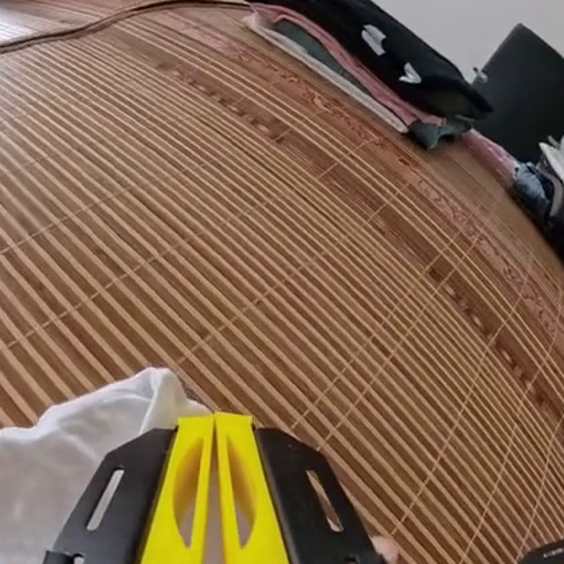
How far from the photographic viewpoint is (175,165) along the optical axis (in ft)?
1.056

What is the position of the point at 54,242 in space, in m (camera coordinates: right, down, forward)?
(-0.144, -0.035, 0.225)

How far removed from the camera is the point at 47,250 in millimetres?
219

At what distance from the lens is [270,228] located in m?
0.317

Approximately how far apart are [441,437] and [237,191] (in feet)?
0.837

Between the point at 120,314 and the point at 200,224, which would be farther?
the point at 200,224

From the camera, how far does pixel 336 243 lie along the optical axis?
343 mm

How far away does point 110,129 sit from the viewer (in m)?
0.323

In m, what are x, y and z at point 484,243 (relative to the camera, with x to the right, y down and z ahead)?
(0.262, -0.065, 0.482)

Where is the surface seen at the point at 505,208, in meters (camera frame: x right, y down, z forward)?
(0.384, -0.150, 0.627)

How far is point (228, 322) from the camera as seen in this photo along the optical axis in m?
0.242

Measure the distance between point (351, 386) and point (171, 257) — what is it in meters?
0.149

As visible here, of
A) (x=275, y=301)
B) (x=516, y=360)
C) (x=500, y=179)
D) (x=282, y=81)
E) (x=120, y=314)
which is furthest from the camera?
(x=500, y=179)

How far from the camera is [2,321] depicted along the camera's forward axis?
0.177 m

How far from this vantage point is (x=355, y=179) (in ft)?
1.391

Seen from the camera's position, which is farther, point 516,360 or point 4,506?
point 516,360

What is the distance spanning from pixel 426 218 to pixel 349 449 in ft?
1.005

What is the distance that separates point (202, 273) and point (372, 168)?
284 millimetres

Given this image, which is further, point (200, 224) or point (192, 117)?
point (192, 117)

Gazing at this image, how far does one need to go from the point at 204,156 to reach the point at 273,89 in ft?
0.664

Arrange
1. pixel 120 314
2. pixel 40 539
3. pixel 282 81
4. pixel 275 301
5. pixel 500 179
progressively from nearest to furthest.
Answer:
pixel 40 539
pixel 120 314
pixel 275 301
pixel 282 81
pixel 500 179

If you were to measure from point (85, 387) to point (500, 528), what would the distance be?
1.072ft

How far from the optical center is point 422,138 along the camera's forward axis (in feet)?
1.821
